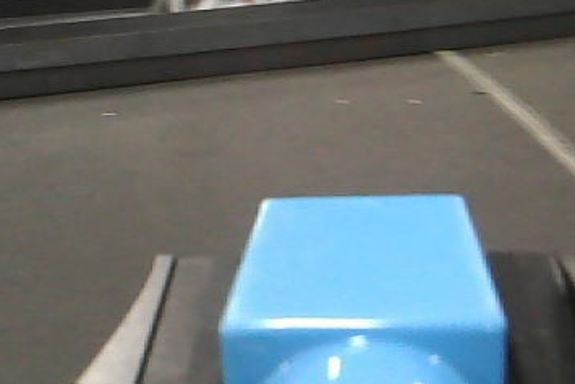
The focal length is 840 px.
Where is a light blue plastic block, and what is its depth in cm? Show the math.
Position in the image: (365, 324)
Edge pixels: (222, 352), (506, 352)
Span in pixels = 506 − 222 = 284 px
Actual span ≈ 2.9 cm
Depth = focal length × actual span / span in pixels = 840 × 2.9 / 284 = 8.6 cm
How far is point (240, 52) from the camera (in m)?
1.245
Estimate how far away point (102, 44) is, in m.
1.195
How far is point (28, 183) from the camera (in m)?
0.881
